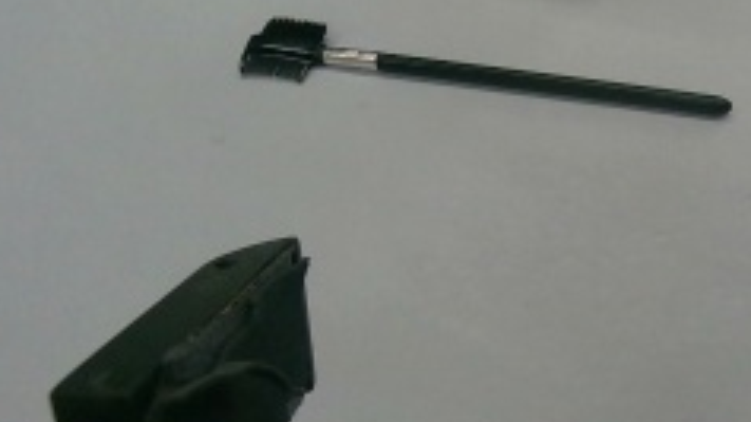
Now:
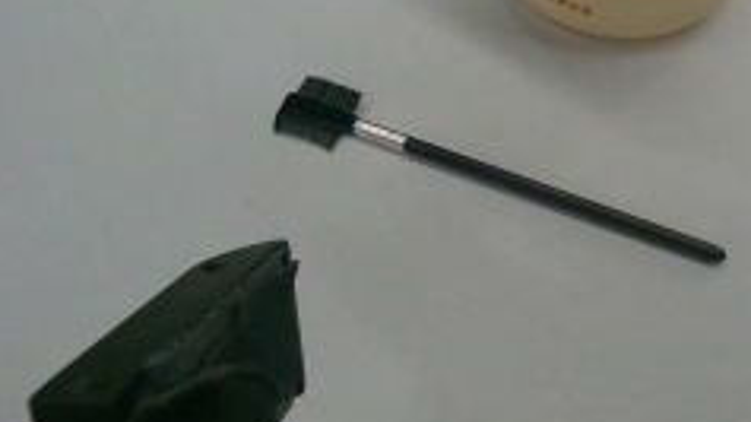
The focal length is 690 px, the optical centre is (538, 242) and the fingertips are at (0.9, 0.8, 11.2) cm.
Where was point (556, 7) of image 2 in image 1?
out of view
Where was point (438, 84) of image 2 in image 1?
[403, 8]
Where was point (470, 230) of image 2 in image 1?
[455, 127]
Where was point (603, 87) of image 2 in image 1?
out of view
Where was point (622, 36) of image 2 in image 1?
out of view
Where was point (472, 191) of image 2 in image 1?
[451, 93]
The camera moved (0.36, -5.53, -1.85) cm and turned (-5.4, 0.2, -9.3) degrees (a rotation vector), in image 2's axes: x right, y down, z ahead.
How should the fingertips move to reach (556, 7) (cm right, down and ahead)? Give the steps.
In image 1: out of view, so can't triangulate
Depth ≈ 25.6 cm
Right of the camera = (x - centre x) * depth / focal length = (556 - 538) * 25.6 / 690 = 0.7 cm
Down from the camera = (y - centre y) * depth / focal length = (7 - 242) * 25.6 / 690 = -8.7 cm
From the fingertips = (right, down, depth) - fingertips = (0.7, -8.7, 25.6) - (0.9, 0.8, 11.2) = (-0.2, -9.5, 14.4) cm
Would the fingertips close on that exact spot? no
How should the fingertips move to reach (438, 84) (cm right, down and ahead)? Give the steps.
In image 1: (403, 8)
Lens distortion: small
Corrected for the turn = (403, 8) rotated by (5.4, -0.2, 9.3) degrees = (442, -87)
Parallax in y = -87 - 84 = -171 px
Pixels from centre = -87 - 242 = -329 px
Depth = (focal length * move down - pixels from centre * move ahead) / parallax = (690 * (-5.53) - (-329) * (-1.85)) / (-171) = (-3815.7 - 608.65) / (-171) = -4424.35 / (-171) = 25.9 cm
Right of the camera = (x - centre x) * depth / focal length = (438 - 538) * 25.9 / 690 = -3.8 cm
Down from the camera = (y - centre y) * depth / focal length = (84 - 242) * 25.9 / 690 = -5.9 cm
From the fingertips = (right, down, depth) - fingertips = (-3.8, -5.9, 25.9) - (0.9, 0.8, 11.2) = (-4.7, -6.7, 14.7) cm
Would the fingertips close on that exact spot? no
